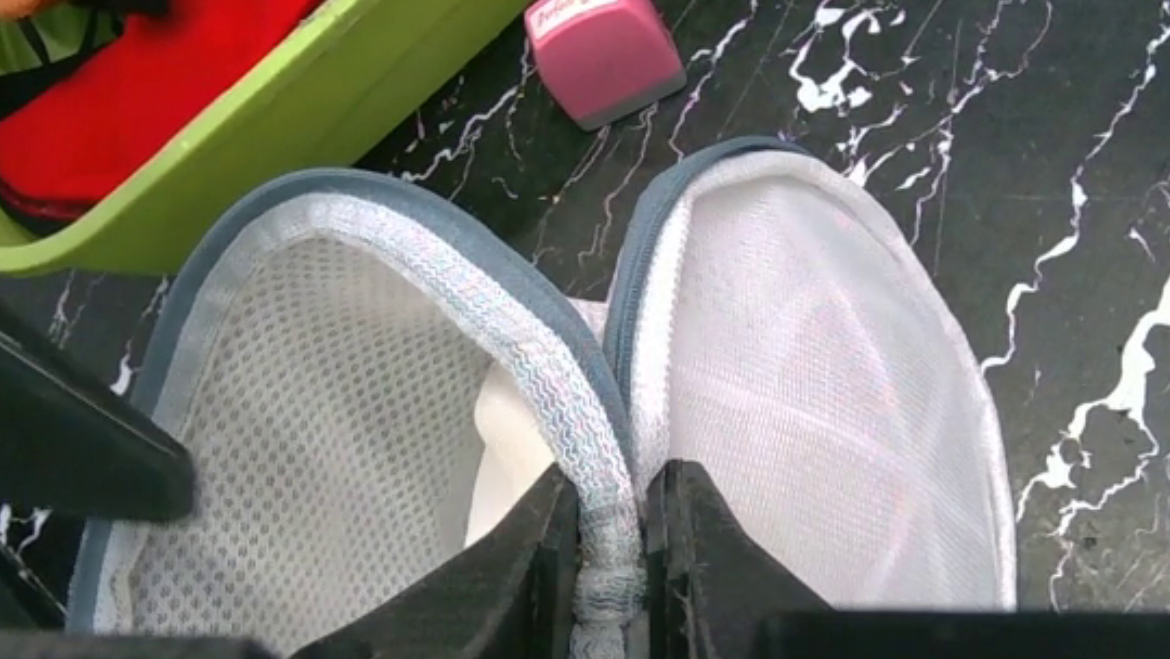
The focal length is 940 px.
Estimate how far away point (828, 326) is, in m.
0.180
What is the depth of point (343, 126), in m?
0.337
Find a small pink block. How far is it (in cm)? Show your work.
Location: (601, 40)
Edges: (539, 77), (660, 17)
Size in the image = √((660 - 539)² + (77 - 17)²) = 135 px
Real size ≈ 4.3 cm
Depth = focal length × real size / size in the image = 940 × 4.3 / 135 = 29.9 cm
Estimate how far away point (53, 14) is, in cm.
42.8
